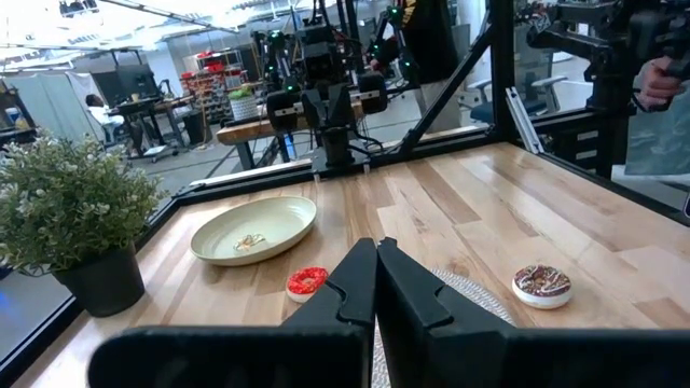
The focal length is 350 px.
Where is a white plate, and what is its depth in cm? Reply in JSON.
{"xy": [278, 217], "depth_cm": 62.5}
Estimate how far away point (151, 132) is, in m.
4.141
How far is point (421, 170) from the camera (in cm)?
72.1
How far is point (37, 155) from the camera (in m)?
0.363
